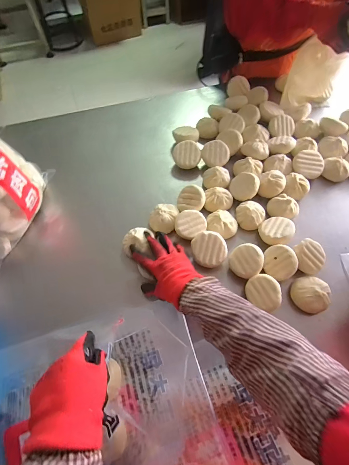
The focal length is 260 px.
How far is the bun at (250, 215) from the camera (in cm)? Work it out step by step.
Opposite edges: (250, 200), (250, 231)
Real size ≈ 7.5 cm
Apparent size = 231 − 200 = 31 px
Depth = focal length × real size ÷ apparent size = 260 × 7.5 ÷ 31 = 62.9 cm
